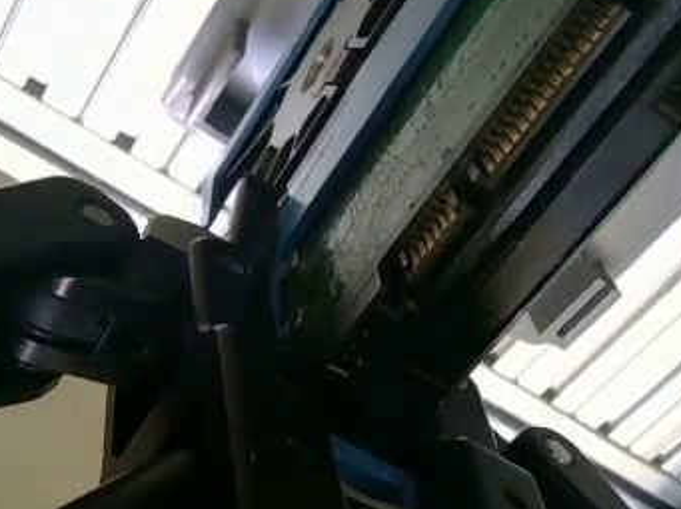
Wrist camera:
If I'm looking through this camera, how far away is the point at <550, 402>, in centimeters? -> About 40.8 centimeters.
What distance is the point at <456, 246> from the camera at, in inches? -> About 4.2 inches.
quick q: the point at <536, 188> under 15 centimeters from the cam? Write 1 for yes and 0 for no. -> 1
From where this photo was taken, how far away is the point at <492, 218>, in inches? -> About 4.1 inches.
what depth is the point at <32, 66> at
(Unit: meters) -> About 0.315 meters.
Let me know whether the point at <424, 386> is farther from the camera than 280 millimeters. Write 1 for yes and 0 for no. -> 0
